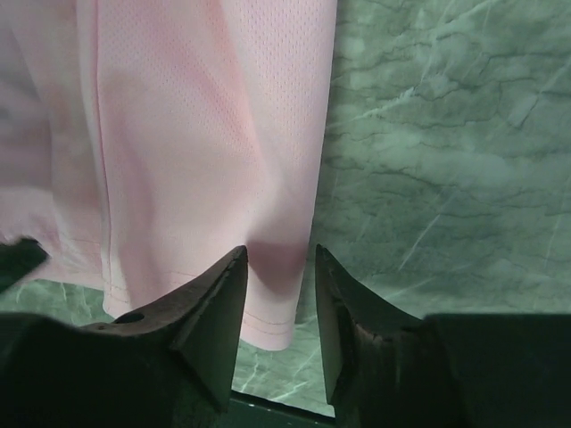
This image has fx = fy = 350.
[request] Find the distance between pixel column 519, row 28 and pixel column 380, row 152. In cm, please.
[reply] 6 centimeters
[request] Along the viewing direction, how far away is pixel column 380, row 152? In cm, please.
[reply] 13 centimeters
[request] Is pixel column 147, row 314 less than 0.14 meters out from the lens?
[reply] yes
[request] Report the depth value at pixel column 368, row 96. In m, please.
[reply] 0.12 meters
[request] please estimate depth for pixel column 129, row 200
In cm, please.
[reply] 16 centimeters
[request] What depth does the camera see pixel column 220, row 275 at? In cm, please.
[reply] 11 centimeters
